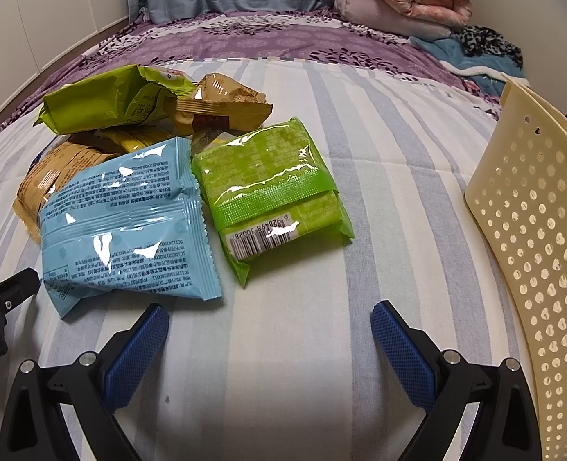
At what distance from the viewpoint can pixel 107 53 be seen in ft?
2.196

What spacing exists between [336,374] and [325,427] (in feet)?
0.084

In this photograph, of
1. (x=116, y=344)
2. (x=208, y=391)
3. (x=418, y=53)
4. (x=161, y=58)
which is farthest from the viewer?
(x=418, y=53)

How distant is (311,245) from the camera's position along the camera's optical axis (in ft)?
0.438

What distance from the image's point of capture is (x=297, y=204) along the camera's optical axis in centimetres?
11.3

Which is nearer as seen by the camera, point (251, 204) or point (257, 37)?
point (251, 204)

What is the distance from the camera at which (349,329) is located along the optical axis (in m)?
0.109

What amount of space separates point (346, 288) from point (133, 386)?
0.343 feet

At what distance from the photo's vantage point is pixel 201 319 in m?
0.108

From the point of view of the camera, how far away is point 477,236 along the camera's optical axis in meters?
0.143

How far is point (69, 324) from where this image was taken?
0.315 ft

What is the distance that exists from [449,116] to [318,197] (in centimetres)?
29.4

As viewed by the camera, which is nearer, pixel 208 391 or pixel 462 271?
pixel 208 391

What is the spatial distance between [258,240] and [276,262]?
2.3 centimetres

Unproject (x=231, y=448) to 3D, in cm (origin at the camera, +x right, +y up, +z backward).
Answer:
(-2.0, -9.1, -7.4)

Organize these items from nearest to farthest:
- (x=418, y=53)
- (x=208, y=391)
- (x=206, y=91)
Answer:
(x=208, y=391), (x=206, y=91), (x=418, y=53)

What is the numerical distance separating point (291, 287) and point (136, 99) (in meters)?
0.147

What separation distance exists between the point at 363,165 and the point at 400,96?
200mm

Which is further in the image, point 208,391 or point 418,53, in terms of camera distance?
point 418,53

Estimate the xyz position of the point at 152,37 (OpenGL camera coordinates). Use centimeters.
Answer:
(-52.8, 81.1, -71.1)

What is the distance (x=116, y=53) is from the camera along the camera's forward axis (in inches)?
25.45

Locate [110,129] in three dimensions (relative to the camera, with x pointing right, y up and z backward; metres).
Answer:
(-0.132, 0.079, -0.149)

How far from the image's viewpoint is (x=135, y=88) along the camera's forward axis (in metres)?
0.119
